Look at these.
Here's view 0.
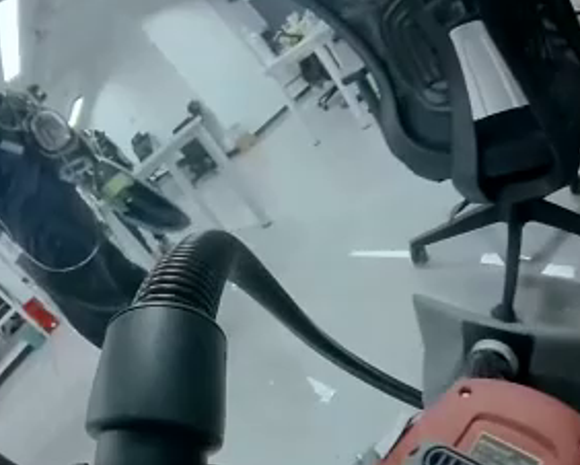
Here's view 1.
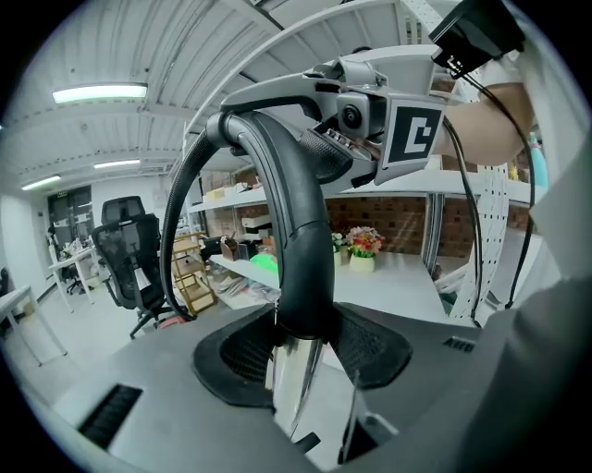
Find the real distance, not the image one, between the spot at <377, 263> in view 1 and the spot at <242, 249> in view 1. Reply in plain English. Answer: Around 2.7 feet.
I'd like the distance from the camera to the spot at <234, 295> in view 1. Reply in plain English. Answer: Roughly 3.7 feet.
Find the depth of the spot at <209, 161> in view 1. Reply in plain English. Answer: That's 3.4 feet.
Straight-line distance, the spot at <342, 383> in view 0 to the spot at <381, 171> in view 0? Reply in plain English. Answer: Roughly 4.1 feet.
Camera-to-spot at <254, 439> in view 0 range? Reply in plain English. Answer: Looks like 2.6 feet.
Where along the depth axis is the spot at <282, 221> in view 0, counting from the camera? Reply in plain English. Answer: Close to 6.4 feet.
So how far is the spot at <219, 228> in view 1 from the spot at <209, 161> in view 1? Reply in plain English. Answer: About 4.5 feet, straight-line.
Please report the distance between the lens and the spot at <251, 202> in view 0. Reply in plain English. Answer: I'd say 6.3 feet.
